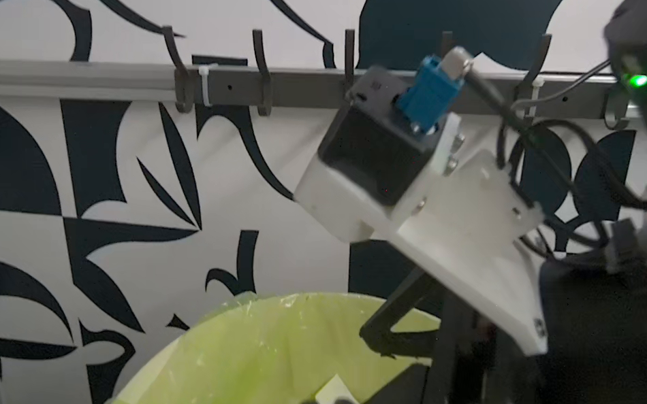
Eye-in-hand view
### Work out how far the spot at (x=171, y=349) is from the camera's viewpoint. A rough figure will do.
32 cm

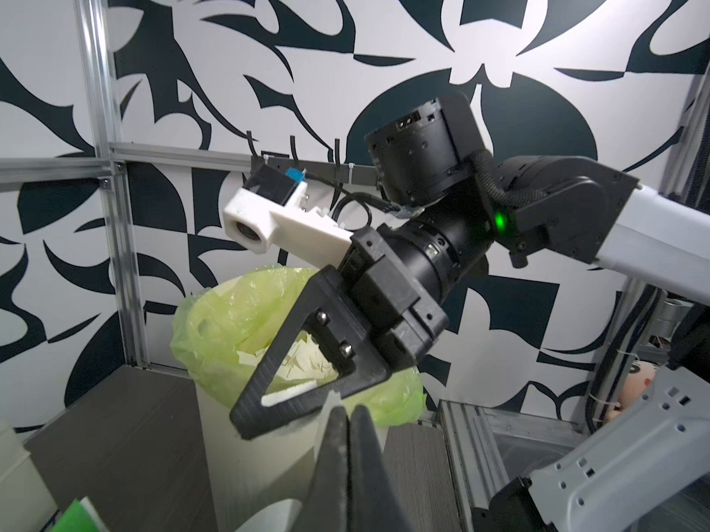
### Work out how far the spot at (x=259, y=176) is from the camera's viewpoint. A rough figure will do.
19 cm

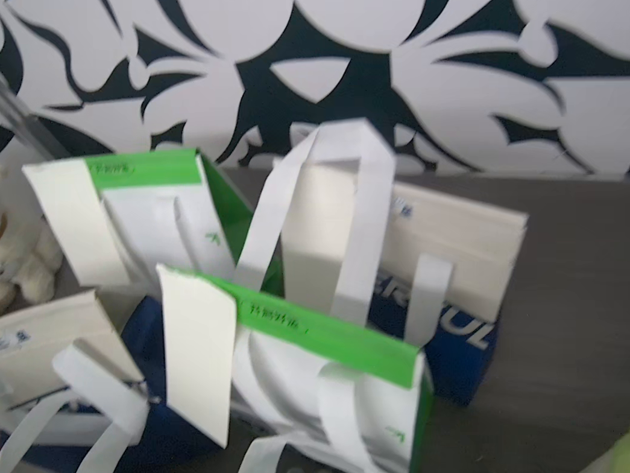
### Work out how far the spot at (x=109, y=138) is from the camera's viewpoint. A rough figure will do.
81 cm

